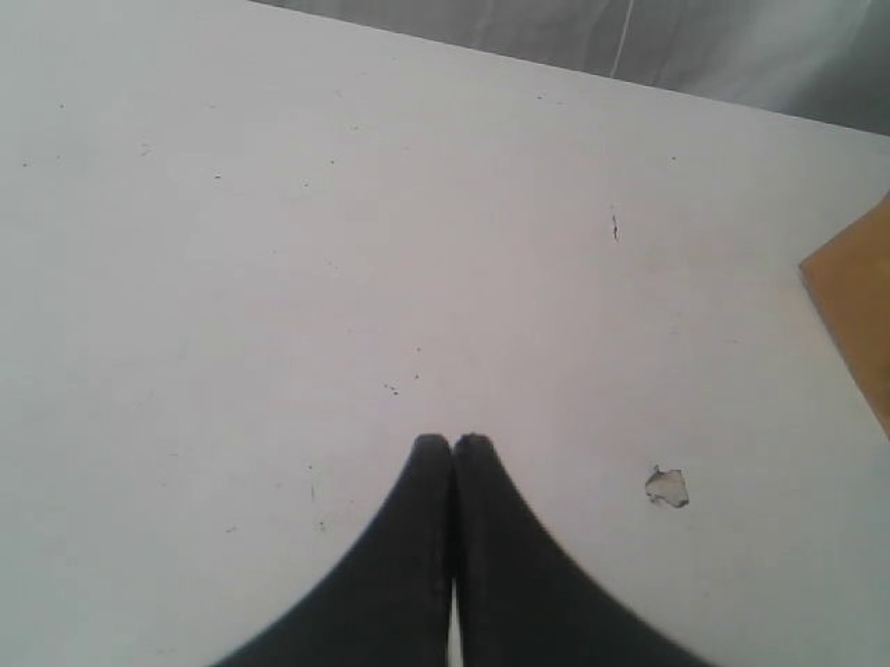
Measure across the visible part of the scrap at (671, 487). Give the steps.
Real size ≈ 2.0 cm
Endpoints: (646, 483), (687, 490)
Apparent size = √((687 − 646)² + (490 − 483)²) = 42 px
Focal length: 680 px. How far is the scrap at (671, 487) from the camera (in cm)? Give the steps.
Depth = focal length × real size ÷ apparent size = 680 × 2.0 ÷ 42 = 32.4 cm
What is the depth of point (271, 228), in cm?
43.0
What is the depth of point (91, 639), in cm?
24.5
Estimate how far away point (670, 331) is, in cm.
41.3
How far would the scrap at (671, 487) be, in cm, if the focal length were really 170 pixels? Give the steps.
Depth = focal length × real size ÷ apparent size = 170 × 2.0 ÷ 42 = 8.1 cm
